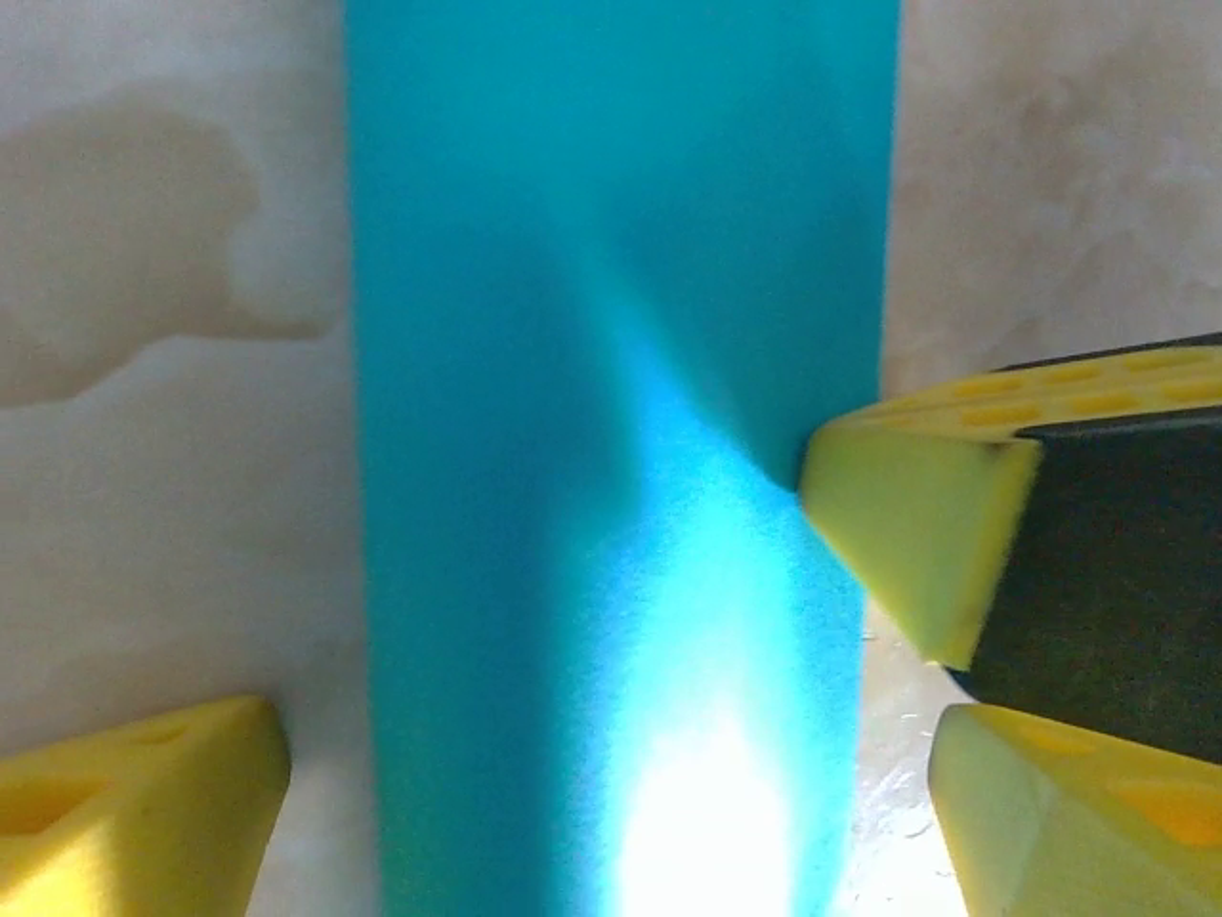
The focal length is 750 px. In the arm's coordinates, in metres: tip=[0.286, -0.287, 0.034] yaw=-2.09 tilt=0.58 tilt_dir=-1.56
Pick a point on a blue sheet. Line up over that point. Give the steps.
Blue sheet: pixel (621, 201)
Going straight down, the gripper lands at: (538, 677)
Error right in the image ≈ 0.012 m
Error up in the image ≈ 0.068 m
Image right, in the arm's axes = (cos(yaw), sin(yaw)) = (cos(-2.09), sin(-2.09)) = (-0.496, -0.868)
Image up, in the arm's axes = (-sin(yaw), cos(yaw)) = (0.868, -0.496)
Move = error right × image right + error up × image up = 0.012 × (-0.496, -0.868) + 0.068 × (0.868, -0.496) = (0.053, -0.044) m
New position = tip + move = (0.286, -0.287) + (0.053, -0.044) = (0.339, -0.331) m
Length of the move = √(0.053² + (-0.044)²) = 0.069 m
Lined up before moving (within 0.02 m)? 0.069 ≥ 0.02, so no
